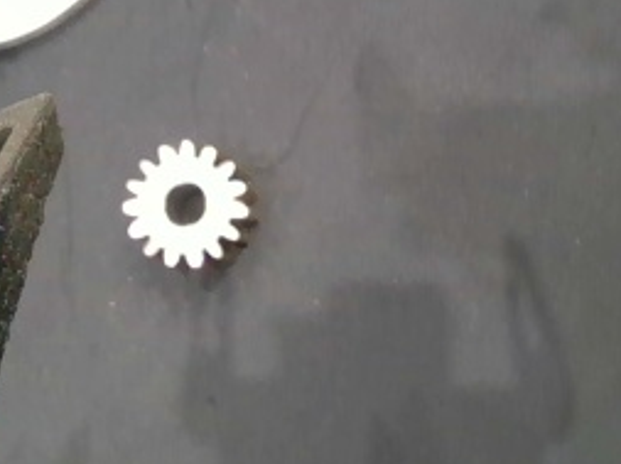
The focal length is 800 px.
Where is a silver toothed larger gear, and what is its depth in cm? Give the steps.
Position in the image: (187, 207)
Endpoints: (123, 203), (246, 203)
Span in the image = 246 − 123 = 123 px
Real span ≈ 4.1 cm
Distance from the camera = focal length × real span ÷ span in the image = 800 × 4.1 ÷ 123 = 26.7 cm
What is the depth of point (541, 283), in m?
0.27
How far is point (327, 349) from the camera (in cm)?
27.6
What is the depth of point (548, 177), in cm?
27.7
